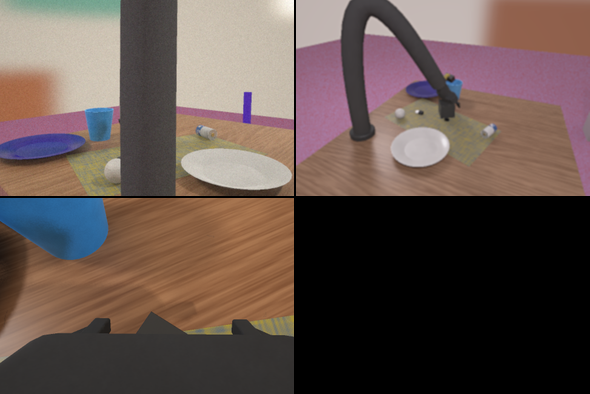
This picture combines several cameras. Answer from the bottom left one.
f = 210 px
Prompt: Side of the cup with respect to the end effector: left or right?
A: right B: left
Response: B

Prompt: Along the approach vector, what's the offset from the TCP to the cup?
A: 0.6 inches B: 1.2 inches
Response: A

